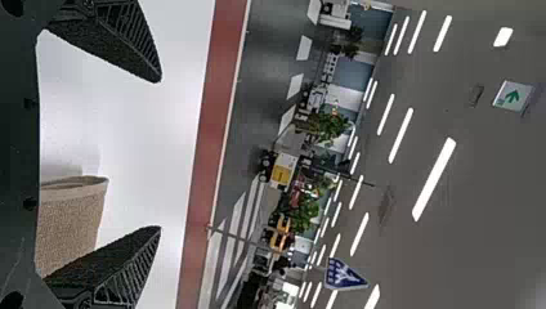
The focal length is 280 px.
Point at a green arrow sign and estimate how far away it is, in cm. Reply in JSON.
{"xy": [513, 95], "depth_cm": 240.2}
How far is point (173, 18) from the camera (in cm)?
36.4
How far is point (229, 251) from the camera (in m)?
5.38
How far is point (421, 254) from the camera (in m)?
3.55
